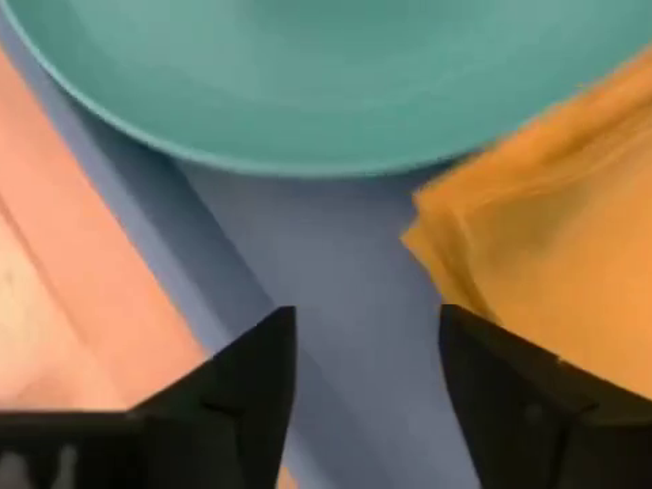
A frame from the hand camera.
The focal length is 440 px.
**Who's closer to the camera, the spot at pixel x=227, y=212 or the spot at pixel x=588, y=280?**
spot at pixel x=588, y=280

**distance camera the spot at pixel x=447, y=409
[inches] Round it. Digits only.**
6

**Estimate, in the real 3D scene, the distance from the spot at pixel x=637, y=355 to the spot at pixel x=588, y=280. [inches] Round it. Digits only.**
1

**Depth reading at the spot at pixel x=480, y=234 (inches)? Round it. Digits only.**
5

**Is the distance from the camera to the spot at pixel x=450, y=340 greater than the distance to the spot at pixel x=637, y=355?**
No

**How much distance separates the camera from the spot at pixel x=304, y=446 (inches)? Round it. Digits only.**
5

